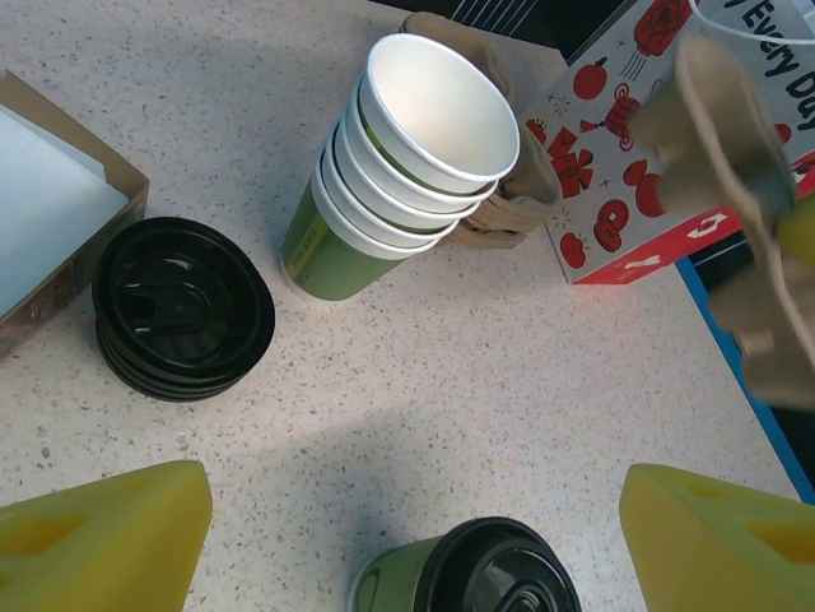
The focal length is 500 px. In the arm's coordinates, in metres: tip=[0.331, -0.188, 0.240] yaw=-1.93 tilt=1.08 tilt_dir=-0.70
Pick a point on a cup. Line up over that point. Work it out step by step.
Cup: at (439, 121)
Spot straight below the gripper: (193, 547)
Error right in the picture ≈ 0.061 m
Error up in the picture ≈ 0.211 m
Picture right, in the arm's axes = (cos(yaw), sin(yaw)) = (cos(-1.93), sin(-1.93)) = (-0.352, -0.936)
Picture up, in the arm's axes = (-sin(yaw), cos(yaw)) = (0.936, -0.352)
Move = error right * picture right + error up * picture up = 0.061 * (-0.352, -0.936) + 0.211 * (0.936, -0.352) = (0.176, -0.131) m
Goal = tip + move = (0.331, -0.188) + (0.176, -0.131) = (0.507, -0.319) m
Length of the move = sqrt(0.176^2 + (-0.131)^2) = 0.219 m
Lined up already (within 0.02 m)? 0.219 >= 0.02, so no
